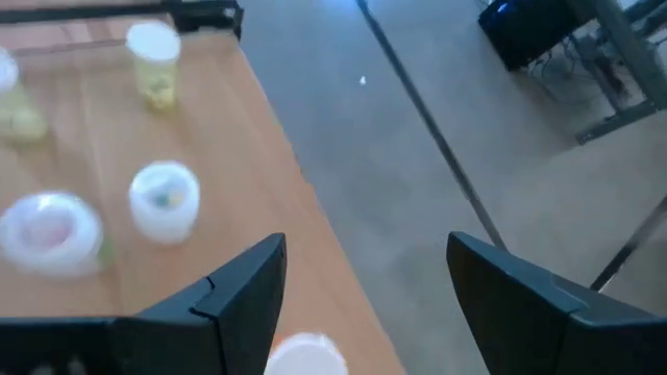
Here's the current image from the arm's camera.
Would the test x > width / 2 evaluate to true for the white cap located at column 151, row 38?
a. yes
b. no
b
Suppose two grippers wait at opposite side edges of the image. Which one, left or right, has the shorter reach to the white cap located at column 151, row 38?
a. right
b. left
b
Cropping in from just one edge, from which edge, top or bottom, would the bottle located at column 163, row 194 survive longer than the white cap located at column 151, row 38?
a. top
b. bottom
a
